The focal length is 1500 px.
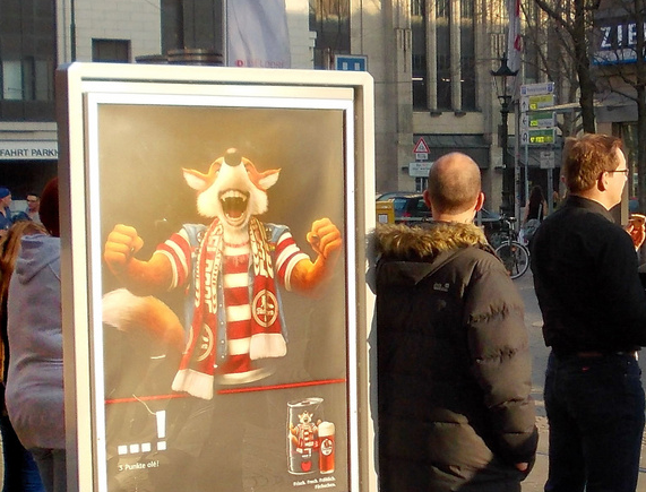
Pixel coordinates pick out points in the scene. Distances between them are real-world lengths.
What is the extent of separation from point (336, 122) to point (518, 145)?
1086 inches

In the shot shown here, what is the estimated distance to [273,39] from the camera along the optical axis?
567 cm

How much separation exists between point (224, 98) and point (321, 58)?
184 feet

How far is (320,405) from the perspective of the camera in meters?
4.77

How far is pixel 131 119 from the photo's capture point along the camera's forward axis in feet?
14.1

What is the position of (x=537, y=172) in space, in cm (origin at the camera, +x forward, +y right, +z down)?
(6291, 904, -311)

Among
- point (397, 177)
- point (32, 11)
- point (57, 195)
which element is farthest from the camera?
point (397, 177)

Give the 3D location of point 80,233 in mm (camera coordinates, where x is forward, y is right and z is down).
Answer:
(4219, -658, -33)

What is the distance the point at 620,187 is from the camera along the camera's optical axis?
5.20 metres

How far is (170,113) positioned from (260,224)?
0.44 m

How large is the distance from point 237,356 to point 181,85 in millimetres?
833

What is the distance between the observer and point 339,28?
209ft

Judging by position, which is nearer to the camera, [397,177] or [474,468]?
[474,468]

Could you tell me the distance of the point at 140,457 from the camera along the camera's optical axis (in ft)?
14.6

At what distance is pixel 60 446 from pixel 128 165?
1615 millimetres

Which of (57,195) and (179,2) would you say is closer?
(57,195)

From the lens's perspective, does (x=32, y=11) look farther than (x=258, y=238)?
Yes

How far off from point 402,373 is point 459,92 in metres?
64.1

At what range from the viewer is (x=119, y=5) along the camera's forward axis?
59.2 metres

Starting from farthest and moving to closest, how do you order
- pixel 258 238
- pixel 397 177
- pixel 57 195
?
pixel 397 177 → pixel 57 195 → pixel 258 238

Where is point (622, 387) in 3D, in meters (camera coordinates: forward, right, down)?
(5.11, 1.03, 0.49)

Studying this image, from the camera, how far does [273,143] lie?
14.9 ft

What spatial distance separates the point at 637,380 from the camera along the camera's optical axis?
520cm
